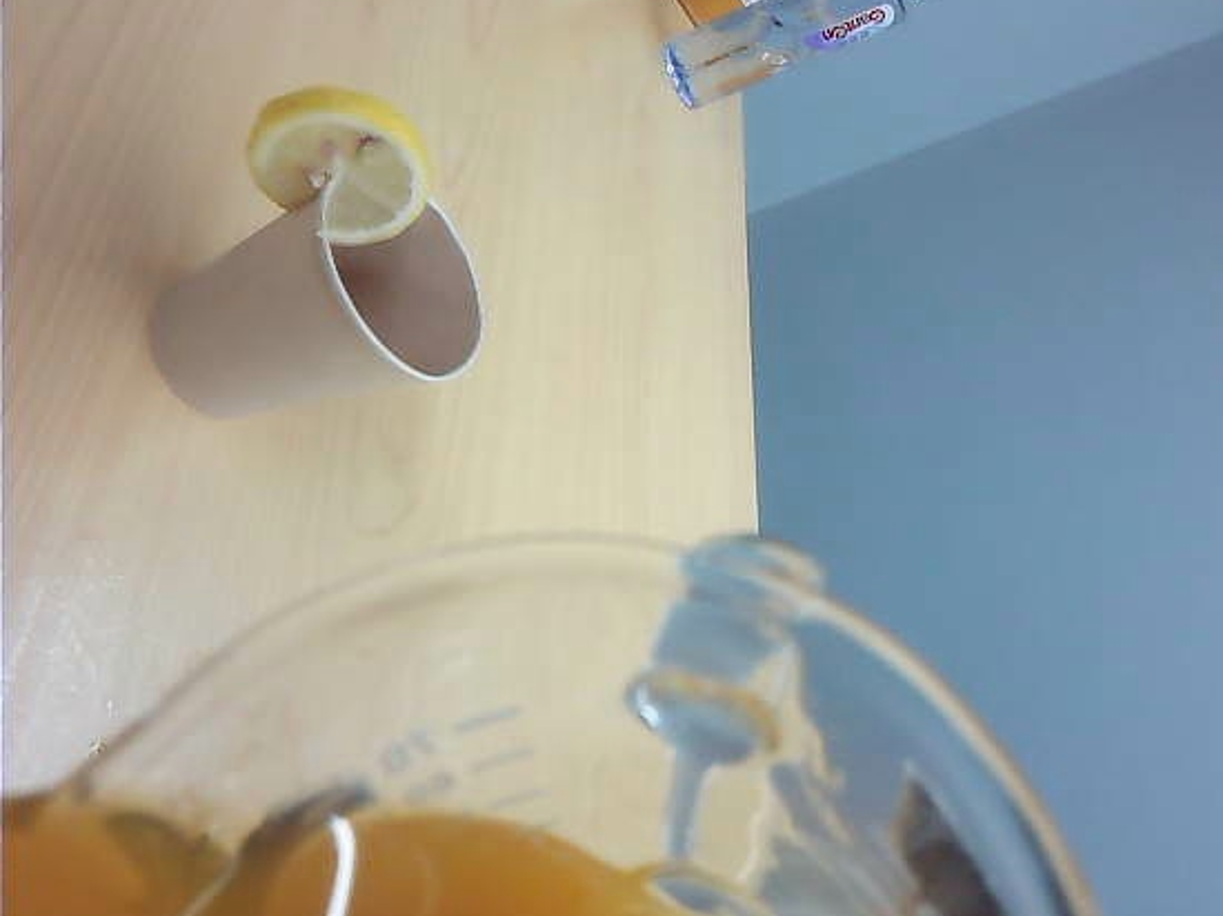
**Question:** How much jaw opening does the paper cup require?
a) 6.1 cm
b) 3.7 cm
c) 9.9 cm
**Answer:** a)

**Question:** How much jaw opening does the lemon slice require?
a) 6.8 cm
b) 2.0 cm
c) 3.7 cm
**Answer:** c)

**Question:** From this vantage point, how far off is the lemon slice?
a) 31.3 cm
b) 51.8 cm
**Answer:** a)

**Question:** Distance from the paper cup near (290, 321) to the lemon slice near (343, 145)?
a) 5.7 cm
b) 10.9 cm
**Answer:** a)

